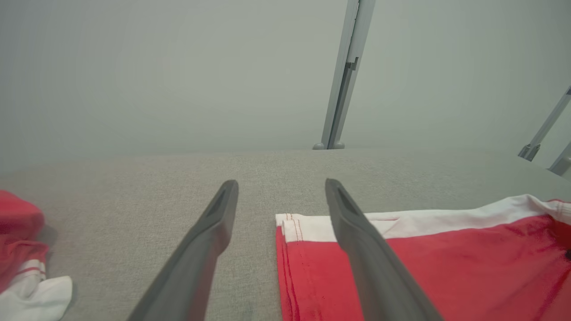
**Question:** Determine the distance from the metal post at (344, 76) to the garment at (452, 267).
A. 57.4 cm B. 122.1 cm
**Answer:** A

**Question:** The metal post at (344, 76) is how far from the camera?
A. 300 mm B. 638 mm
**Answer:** B

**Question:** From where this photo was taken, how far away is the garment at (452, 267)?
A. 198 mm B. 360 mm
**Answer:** A

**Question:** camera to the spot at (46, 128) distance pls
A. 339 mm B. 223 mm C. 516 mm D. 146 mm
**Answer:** C

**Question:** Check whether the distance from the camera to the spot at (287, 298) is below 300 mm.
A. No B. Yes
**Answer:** B

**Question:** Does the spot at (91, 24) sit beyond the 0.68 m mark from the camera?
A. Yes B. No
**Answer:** B

